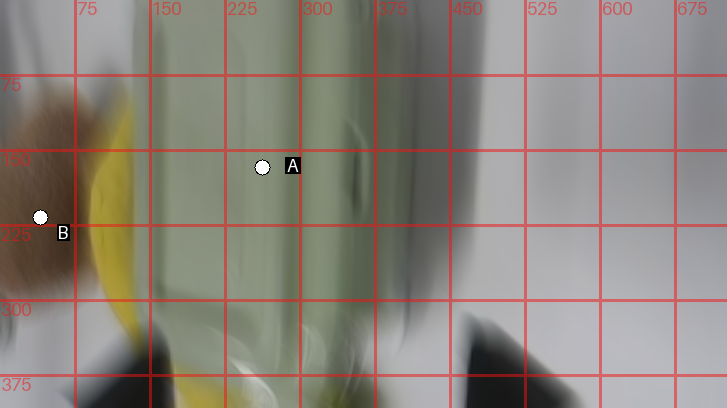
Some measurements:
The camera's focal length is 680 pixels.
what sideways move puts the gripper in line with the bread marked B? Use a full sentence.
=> The lateral move that lines the hand up with the bread marked B is 12cm to the left.
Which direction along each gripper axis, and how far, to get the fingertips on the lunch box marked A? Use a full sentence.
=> In the end effector's own frame, reaching the lunch box marked A takes a move of 1cm to the left, 1cm up and 8cm forward.
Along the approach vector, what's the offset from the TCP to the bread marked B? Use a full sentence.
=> Along the tool axis, the bread marked B sits beyond the tool tip by 20cm.
